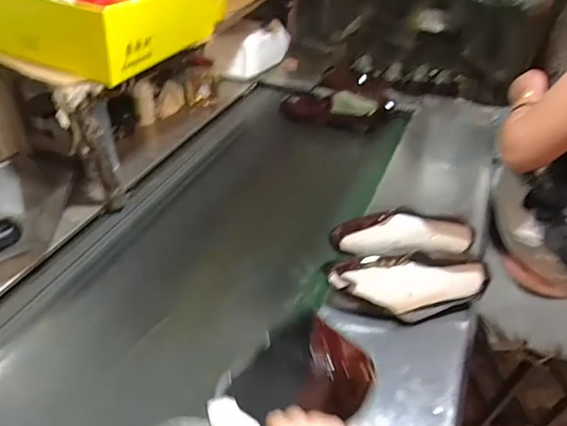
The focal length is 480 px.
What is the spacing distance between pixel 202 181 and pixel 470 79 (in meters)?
1.014

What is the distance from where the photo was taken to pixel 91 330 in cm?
75.6

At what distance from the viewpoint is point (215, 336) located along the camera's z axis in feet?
2.445

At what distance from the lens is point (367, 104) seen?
4.091 ft

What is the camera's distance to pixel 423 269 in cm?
77.2

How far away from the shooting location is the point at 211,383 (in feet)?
2.271

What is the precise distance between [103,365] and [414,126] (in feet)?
3.058

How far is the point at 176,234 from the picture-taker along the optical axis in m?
0.913

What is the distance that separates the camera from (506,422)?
1433 millimetres

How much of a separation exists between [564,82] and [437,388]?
52.2cm

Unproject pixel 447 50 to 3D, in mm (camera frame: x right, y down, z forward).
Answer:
(520, -515, 1521)

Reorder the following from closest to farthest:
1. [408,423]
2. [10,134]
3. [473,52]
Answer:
1. [408,423]
2. [10,134]
3. [473,52]

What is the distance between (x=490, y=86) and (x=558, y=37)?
319 mm

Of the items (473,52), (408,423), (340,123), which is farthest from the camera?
(473,52)

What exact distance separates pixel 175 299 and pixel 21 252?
0.956 feet

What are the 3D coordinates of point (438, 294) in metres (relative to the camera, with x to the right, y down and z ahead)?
(0.255, 0.133, 0.786)

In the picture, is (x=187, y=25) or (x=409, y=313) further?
(x=187, y=25)

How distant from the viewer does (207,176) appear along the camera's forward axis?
1.062 metres

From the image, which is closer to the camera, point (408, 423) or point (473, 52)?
point (408, 423)

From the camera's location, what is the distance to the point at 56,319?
0.764m

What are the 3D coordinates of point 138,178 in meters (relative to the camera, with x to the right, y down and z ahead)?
(-0.320, -0.077, 1.057)

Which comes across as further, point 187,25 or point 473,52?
point 473,52

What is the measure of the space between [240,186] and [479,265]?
1.741 feet
